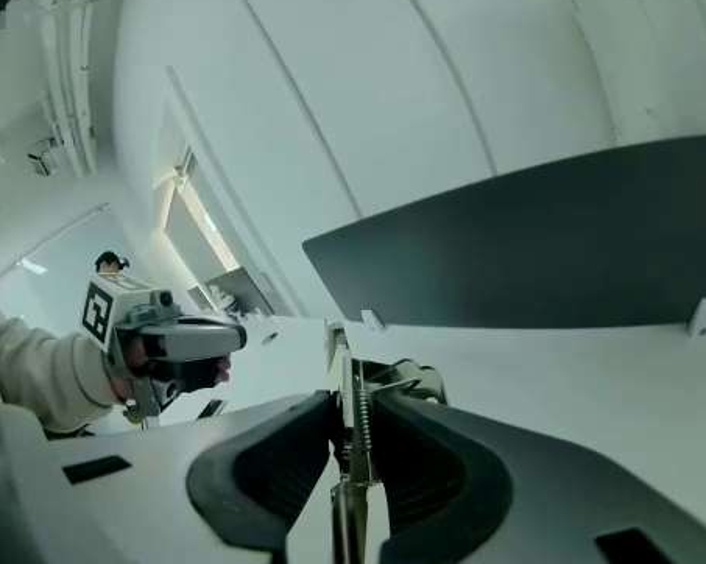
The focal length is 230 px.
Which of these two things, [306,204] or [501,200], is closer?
[501,200]

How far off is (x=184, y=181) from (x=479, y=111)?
1.726 meters

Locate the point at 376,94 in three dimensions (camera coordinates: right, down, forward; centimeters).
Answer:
(4.4, -35.1, 36.8)

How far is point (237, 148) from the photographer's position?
640 millimetres

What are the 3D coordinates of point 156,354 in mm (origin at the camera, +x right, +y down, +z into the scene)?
(-204, 77, 198)

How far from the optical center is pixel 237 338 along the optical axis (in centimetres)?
22.3

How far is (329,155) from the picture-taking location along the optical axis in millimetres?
498

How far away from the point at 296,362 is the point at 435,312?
0.375 metres

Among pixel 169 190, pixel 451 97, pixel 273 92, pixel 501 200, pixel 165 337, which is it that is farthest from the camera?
pixel 169 190

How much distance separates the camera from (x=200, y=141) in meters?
0.694

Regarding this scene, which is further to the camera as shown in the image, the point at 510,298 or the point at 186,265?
the point at 186,265

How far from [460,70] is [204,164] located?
2.881 ft

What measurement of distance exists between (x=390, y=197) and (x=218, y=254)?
5.030ft

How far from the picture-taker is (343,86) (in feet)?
1.267

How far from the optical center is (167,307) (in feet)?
0.798

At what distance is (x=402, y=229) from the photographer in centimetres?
36.5

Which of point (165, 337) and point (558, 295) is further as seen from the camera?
point (558, 295)

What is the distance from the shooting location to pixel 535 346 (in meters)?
0.294

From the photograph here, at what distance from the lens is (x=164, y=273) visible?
2.288 meters

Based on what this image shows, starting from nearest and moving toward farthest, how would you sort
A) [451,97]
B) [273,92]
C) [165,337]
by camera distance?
1. [165,337]
2. [451,97]
3. [273,92]

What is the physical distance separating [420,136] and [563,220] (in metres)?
0.279

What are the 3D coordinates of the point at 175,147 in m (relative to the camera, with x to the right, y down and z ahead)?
(-1.003, -0.757, 1.025)

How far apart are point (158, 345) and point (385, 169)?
1.547ft
